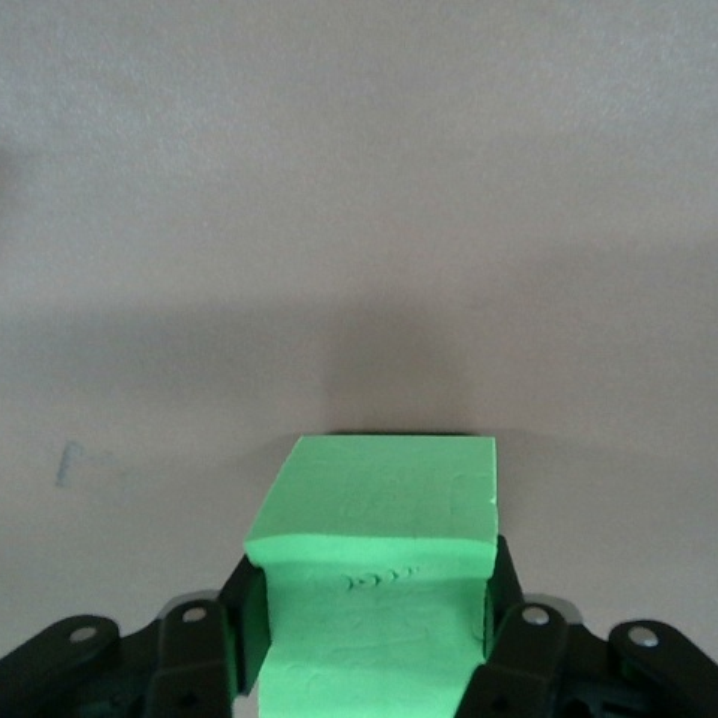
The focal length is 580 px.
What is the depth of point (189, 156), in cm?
17.3
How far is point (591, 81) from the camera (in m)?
0.16
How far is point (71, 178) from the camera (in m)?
0.18
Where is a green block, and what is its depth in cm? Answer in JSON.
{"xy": [373, 539], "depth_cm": 13.2}
